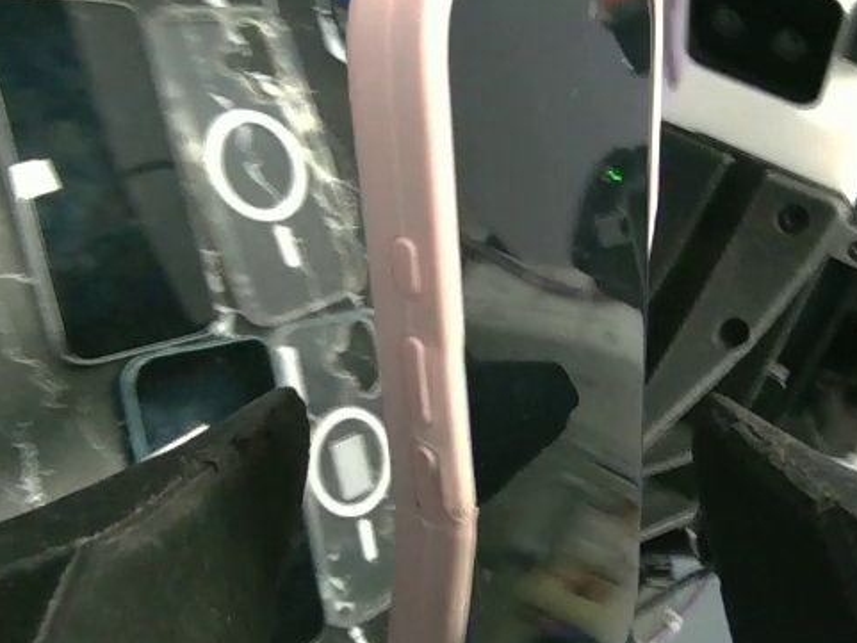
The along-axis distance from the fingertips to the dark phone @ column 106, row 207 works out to 15.0 centimeters.
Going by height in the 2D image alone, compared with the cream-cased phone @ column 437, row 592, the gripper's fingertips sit higher.
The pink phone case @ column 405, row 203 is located 7.1 centimeters from the end effector's fingertips.
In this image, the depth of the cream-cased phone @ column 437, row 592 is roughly 10.1 centimeters.
